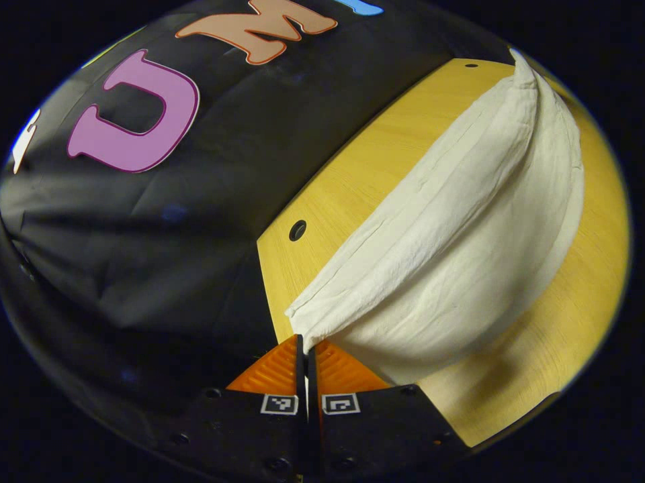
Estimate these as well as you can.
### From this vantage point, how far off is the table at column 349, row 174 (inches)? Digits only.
17.7

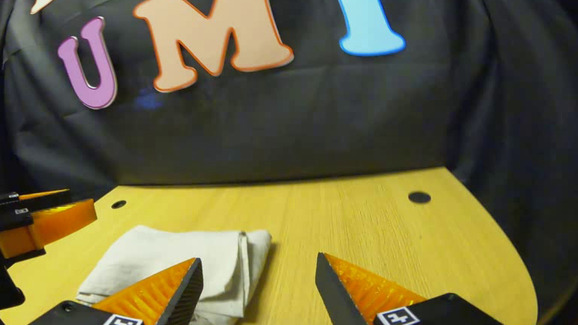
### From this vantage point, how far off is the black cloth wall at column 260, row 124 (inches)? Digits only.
23.4

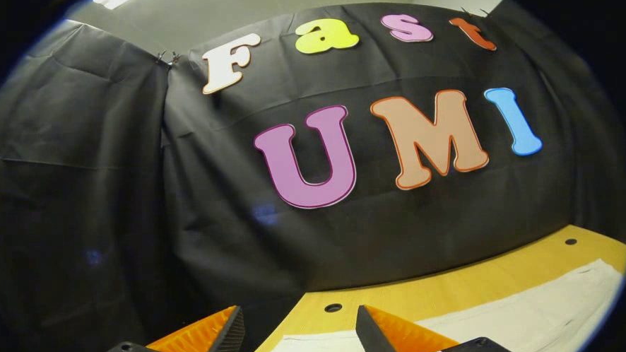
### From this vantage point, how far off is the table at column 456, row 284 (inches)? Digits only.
18.5

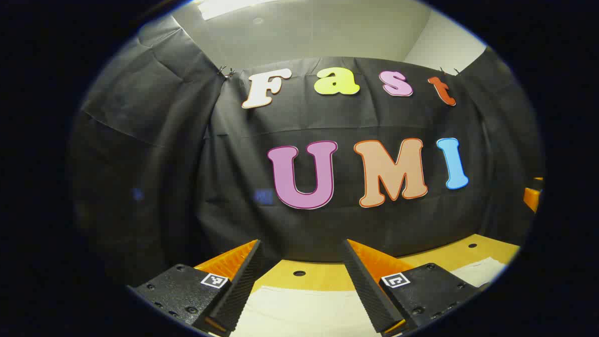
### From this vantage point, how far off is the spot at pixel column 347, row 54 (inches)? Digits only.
31.4

